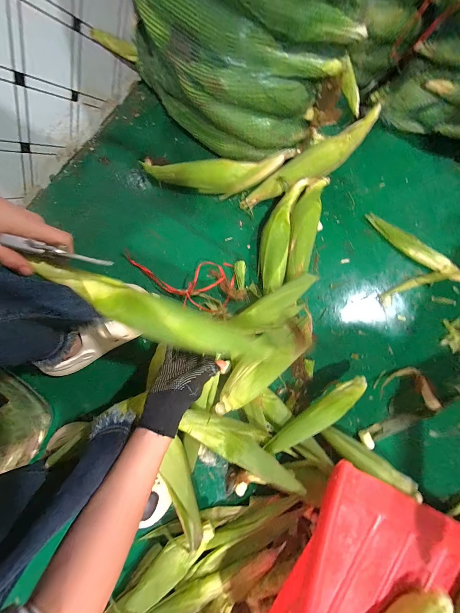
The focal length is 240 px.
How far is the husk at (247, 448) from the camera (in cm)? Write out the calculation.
Edge pixels: (185, 413), (305, 491)
Real size ≈ 26.6 cm
Size in pixels = sqrt((305 - 185)^2 + (491 - 413)^2) = 143 px
Distance from the camera = focal length * real size / size in pixels = 240 * 26.6 / 143 = 44.6 cm
